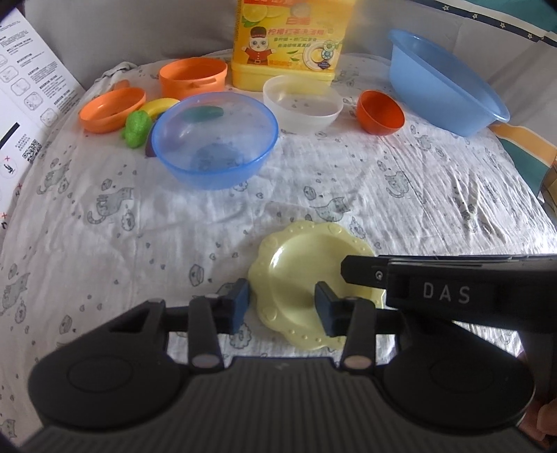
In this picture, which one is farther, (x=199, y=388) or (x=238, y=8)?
(x=238, y=8)

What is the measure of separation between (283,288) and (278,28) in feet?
0.97

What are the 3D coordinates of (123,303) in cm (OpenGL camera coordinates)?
(-10.9, -5.5, -14.8)

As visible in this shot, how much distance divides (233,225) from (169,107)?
17.3 centimetres

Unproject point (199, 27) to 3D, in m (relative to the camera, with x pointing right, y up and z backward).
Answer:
(-0.146, 0.351, -0.349)

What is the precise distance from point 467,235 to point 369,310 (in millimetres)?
228

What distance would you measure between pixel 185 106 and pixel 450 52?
58.6cm

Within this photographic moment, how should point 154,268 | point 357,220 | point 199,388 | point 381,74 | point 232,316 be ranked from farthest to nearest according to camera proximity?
point 381,74
point 357,220
point 154,268
point 232,316
point 199,388

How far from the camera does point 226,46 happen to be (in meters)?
0.39

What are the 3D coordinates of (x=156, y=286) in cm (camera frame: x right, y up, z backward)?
(-8.5, -4.4, -16.0)

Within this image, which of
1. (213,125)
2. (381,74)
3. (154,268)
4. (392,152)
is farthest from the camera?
(381,74)

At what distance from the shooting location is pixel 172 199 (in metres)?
0.20

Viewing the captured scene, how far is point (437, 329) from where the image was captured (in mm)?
69

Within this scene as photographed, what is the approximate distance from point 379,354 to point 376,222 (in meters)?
0.12

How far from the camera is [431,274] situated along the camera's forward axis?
8.0cm

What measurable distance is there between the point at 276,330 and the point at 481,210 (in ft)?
0.97

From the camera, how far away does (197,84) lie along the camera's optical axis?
25.9cm

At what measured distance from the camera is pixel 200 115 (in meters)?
0.23

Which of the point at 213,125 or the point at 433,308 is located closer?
the point at 433,308

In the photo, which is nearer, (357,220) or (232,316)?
(232,316)

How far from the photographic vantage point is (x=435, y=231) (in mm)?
227

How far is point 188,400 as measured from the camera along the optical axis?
4.5 cm

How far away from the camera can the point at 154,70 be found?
1.080ft
